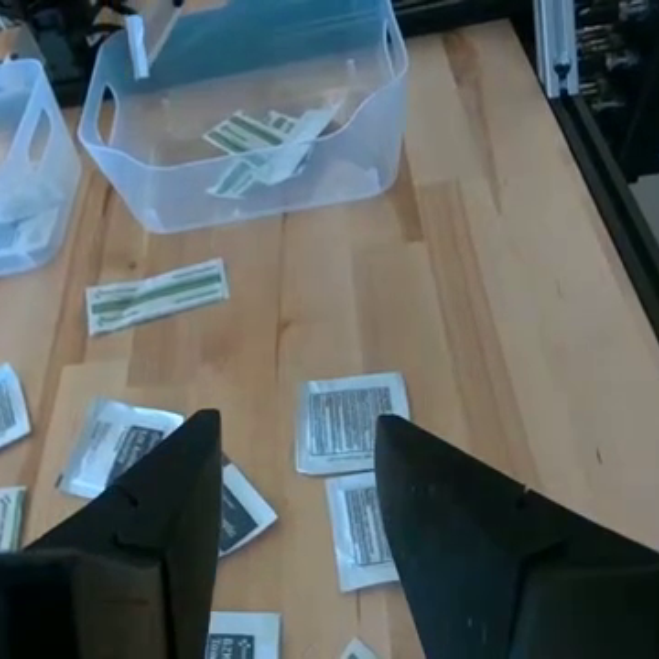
If a finger tracing straight across the picture must touch the green strip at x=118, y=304 before the white packet at x=365, y=564, does it start from the right or left?
Left.
If I want to set a napkin beside the green strip on the side away from the white packet at x=365, y=564, which side of the green strip is that in the image, right or left?
Left.
Suppose a radar at the camera lens pinged once. Would the echo off the white packet at x=365, y=564 arrive after the echo off the green strip?
No.
Suppose a haze effect is added that grows stronger toward the bottom of the picture; which of the green strip or the white packet at x=365, y=564 looks hazier?
The white packet.
Leaving out the nearer of the green strip and the white packet at x=365, y=564 to the camera, is the green strip the one left?
Yes.
